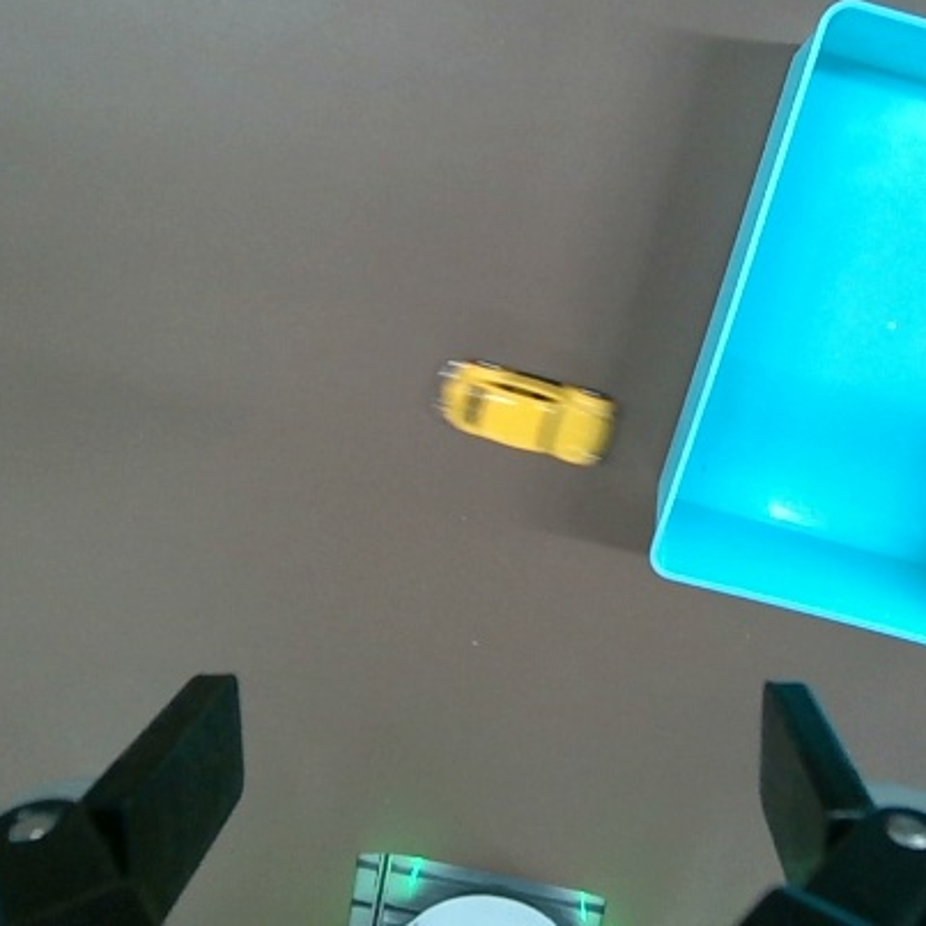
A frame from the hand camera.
Quick check: fingertips to the yellow beetle car, along the approach axis, how far? Answer in a sentence.
Depth-wise, along the approach, the yellow beetle car lies in front of the fingers by 39.5 cm.
